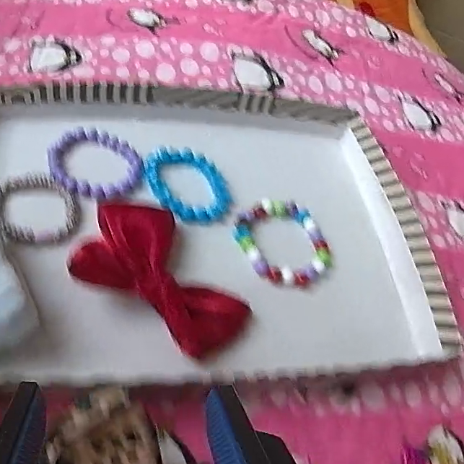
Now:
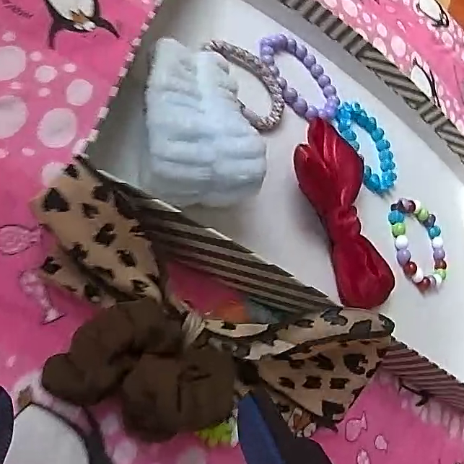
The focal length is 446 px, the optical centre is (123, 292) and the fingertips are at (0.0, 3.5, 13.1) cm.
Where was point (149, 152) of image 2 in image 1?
out of view
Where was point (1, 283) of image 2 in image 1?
out of view
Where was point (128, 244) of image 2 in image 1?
out of view
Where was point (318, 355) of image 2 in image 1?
[108, 435]
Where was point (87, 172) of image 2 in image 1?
out of view
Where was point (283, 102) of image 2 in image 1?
[77, 201]
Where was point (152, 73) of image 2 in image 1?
out of view
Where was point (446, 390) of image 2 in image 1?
[358, 378]
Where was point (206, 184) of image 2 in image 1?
out of view
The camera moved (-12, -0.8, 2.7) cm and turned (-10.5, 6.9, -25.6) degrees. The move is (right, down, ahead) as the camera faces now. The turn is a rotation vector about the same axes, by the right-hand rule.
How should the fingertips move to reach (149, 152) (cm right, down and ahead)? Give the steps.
Same point in image 1: out of view, so can't triangulate
Depth: about 17.2 cm
Right of the camera: about 1.0 cm
Down from the camera: about -5.6 cm
Offset = (right, down, depth) - fingertips = (1.0, -5.6, 17.2) - (0.0, 3.5, 13.1) = (1.0, -9.1, 4.1) cm
Between the fingers? no
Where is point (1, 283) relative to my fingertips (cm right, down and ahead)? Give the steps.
Same point in image 1: out of view, so can't triangulate
Depth: about 16.6 cm
Right of the camera: about -4.7 cm
Down from the camera: about -0.3 cm
Offset = (right, down, depth) - fingertips = (-4.7, -0.3, 16.6) - (0.0, 3.5, 13.1) = (-4.7, -3.8, 3.5) cm
Between the fingers? no
